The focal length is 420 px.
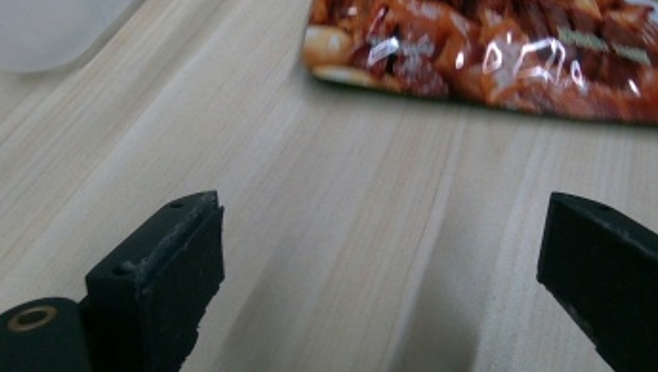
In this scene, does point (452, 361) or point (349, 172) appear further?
point (349, 172)

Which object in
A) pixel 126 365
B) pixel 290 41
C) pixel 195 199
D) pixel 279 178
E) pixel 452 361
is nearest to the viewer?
pixel 126 365

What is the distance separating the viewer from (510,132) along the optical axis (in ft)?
0.50

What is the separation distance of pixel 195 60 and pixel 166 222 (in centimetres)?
10.0

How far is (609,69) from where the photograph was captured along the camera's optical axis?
0.508ft

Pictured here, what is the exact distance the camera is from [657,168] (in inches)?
5.91

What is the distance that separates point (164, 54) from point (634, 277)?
162 millimetres

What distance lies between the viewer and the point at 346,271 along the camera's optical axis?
126mm

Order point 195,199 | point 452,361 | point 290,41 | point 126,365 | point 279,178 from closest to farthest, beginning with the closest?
point 126,365 → point 195,199 → point 452,361 → point 279,178 → point 290,41

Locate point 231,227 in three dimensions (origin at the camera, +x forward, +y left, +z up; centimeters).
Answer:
(13.1, 3.0, -1.3)

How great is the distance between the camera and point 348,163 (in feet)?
0.47

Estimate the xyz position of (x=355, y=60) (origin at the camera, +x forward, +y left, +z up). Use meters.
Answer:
(0.153, -0.010, 0.047)

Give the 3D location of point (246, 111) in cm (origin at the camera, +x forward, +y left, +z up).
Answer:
(15.1, 3.0, 2.7)

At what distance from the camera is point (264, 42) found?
16.7cm

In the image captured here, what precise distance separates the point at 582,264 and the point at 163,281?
0.08 meters

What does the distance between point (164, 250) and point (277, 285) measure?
5.6 cm

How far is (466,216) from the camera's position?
13.7 centimetres

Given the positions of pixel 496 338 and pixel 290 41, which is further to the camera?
pixel 290 41

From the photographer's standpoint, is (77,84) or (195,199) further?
(77,84)

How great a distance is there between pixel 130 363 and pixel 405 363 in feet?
0.25

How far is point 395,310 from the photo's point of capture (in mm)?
122

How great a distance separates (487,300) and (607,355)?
0.165 ft

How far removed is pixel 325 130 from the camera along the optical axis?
0.15 m
